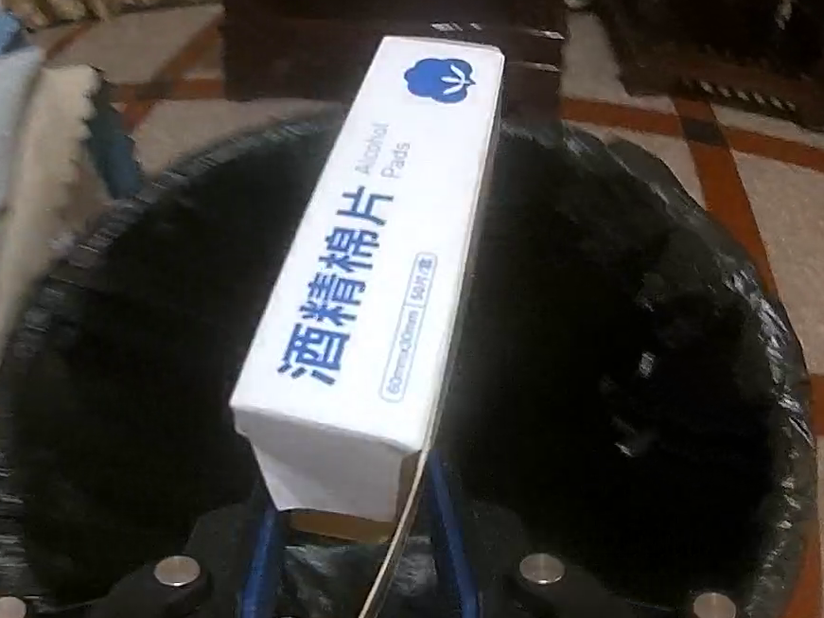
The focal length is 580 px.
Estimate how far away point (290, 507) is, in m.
0.105
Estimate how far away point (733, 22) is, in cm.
131.9
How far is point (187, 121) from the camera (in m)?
1.355
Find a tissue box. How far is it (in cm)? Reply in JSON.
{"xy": [338, 394], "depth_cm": 9.0}
